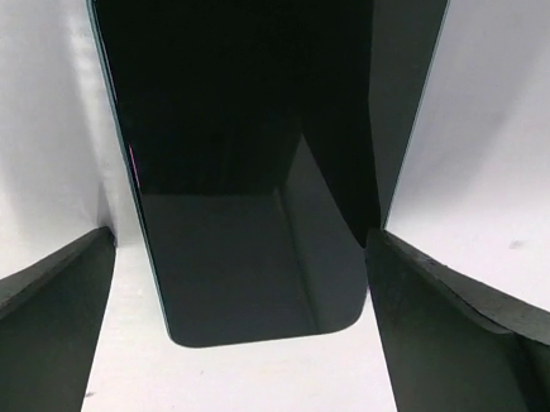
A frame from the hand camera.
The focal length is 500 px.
**Out of point (508, 161) and point (405, 119), which one is the farther away?**
point (508, 161)

**I want the one farther from the camera, point (368, 259) or the teal-edged phone located at (266, 123).**
point (368, 259)

**So how far away from us is point (106, 393) in this picture (cm)?**
21.7

